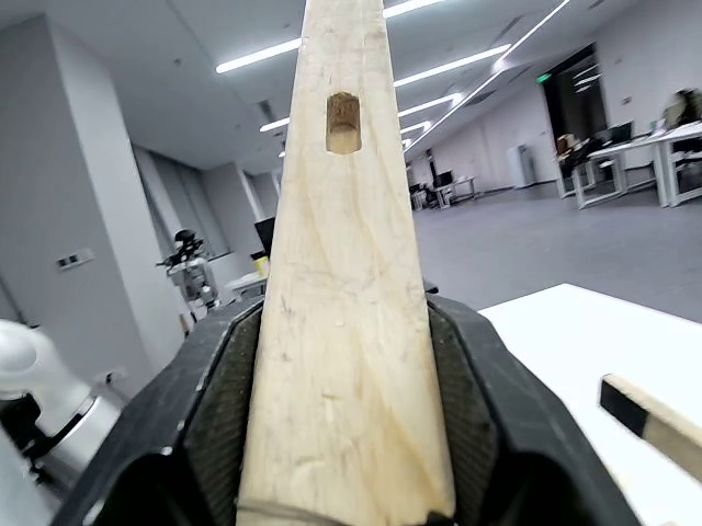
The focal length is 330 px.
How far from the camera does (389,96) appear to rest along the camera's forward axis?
0.355 ft

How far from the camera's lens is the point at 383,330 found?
0.077 m

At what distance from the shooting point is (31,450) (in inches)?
10.48

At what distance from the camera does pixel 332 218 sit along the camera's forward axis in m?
0.092

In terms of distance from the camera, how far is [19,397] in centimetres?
26.8

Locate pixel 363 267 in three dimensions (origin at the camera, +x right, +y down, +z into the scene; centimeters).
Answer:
(0.4, -0.4, 8.5)

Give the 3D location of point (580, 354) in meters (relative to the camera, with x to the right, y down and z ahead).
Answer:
(0.345, 0.105, 0.494)

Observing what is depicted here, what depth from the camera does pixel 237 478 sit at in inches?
2.61

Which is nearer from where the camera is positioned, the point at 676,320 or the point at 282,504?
the point at 282,504

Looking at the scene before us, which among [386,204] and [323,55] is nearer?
[386,204]

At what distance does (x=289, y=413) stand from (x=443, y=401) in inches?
1.28

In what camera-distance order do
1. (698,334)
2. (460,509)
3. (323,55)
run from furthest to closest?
(698,334)
(323,55)
(460,509)

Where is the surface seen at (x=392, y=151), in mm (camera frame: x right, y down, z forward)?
(13, -40, 100)

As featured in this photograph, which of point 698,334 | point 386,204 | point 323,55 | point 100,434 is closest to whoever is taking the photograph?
point 386,204

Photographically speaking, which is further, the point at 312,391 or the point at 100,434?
the point at 100,434

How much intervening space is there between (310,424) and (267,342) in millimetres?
21

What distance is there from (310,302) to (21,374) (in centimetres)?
32.4

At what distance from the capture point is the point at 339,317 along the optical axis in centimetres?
7.9

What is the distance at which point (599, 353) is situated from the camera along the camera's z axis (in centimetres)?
48.3

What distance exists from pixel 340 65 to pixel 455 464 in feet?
0.395

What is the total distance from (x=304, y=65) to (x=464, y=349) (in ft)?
0.350

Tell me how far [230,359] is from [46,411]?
0.325 meters

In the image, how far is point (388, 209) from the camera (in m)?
0.093
